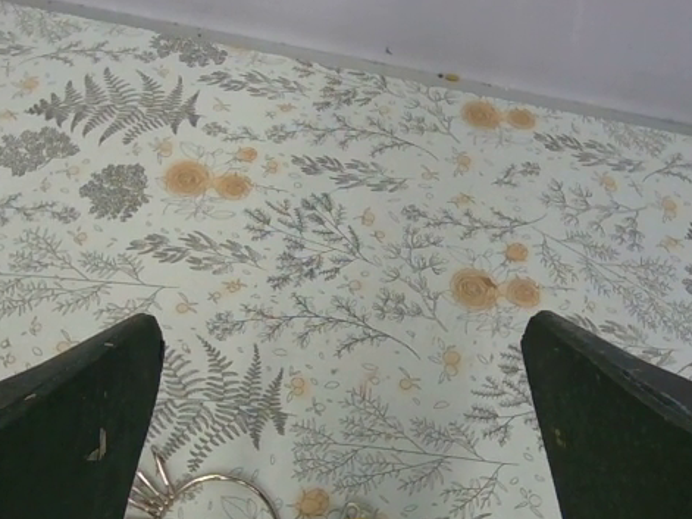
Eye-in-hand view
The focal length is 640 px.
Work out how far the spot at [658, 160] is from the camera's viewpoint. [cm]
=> 61.7
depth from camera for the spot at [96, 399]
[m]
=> 0.111
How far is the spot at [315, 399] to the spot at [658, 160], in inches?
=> 16.3
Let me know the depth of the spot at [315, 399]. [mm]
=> 455
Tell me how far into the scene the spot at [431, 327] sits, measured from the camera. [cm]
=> 49.6
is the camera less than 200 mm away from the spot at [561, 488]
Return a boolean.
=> True
